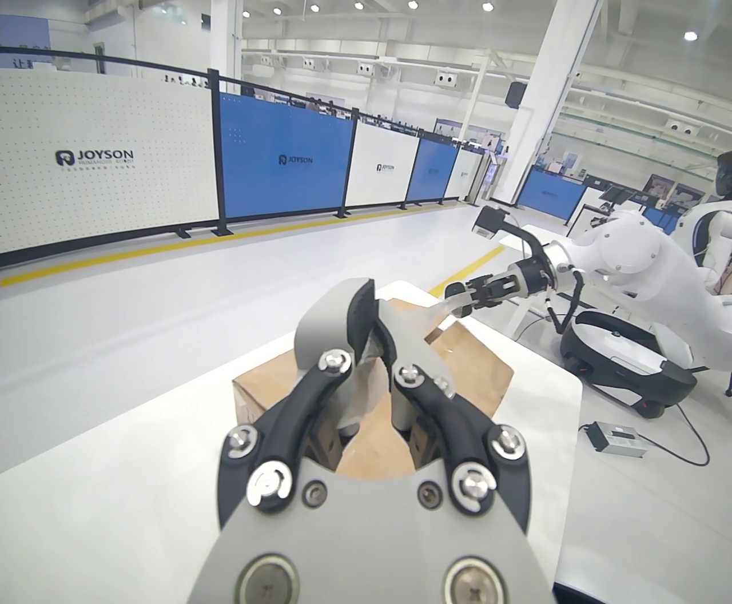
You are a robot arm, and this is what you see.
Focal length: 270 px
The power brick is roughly 15 centimetres across.
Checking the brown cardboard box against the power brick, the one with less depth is the brown cardboard box.
